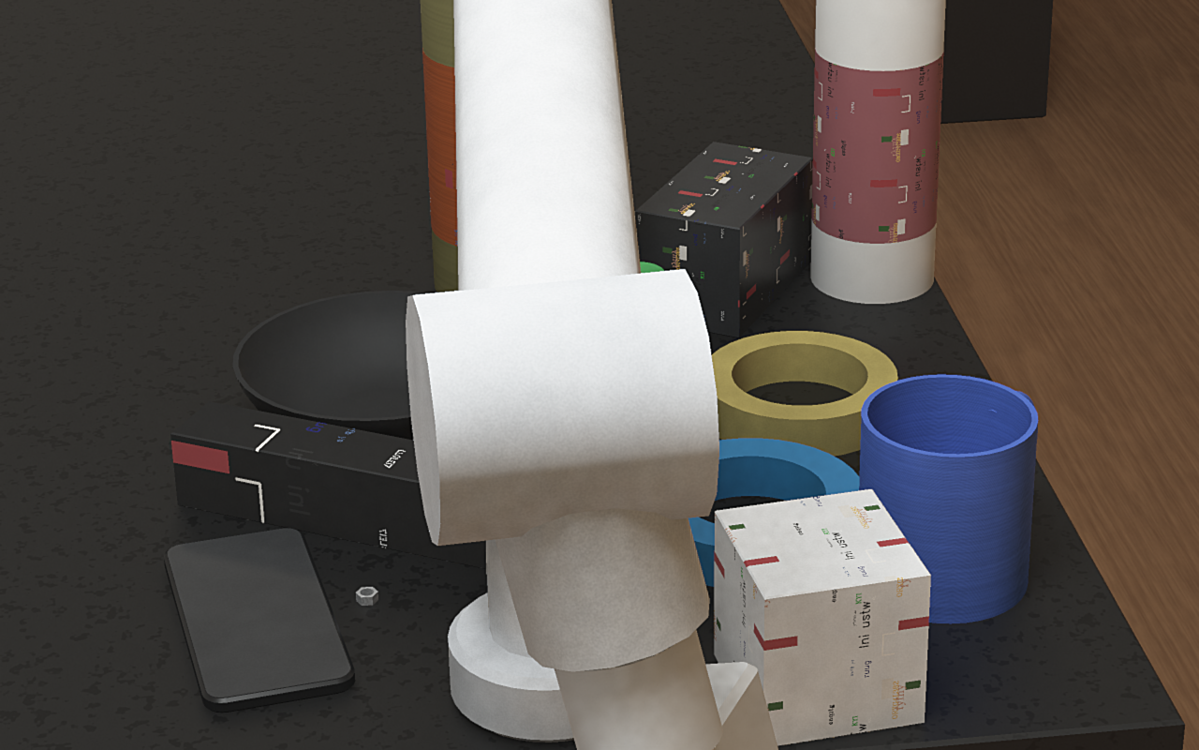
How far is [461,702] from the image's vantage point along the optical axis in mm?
1257

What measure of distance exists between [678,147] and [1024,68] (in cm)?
242.1

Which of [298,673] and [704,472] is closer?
[704,472]

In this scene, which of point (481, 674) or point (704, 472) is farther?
point (481, 674)

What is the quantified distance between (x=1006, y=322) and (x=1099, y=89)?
87.8 centimetres

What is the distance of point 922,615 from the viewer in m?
1.224

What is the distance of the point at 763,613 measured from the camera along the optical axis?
1.204 meters

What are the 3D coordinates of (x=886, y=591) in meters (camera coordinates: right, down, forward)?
(0.128, 0.096, 1.214)

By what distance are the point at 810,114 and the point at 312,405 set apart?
53.9 centimetres

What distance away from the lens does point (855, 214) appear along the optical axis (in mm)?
1625

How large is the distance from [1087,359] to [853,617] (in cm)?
234.6

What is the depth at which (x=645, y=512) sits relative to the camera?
0.758m

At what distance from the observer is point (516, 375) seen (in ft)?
2.410

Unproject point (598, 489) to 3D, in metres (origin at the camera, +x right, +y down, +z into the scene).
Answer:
(0.000, 0.031, 0.745)

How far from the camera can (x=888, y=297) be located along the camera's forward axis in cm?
164.8

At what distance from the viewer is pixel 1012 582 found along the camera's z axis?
4.371 ft

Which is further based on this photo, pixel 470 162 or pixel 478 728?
pixel 478 728
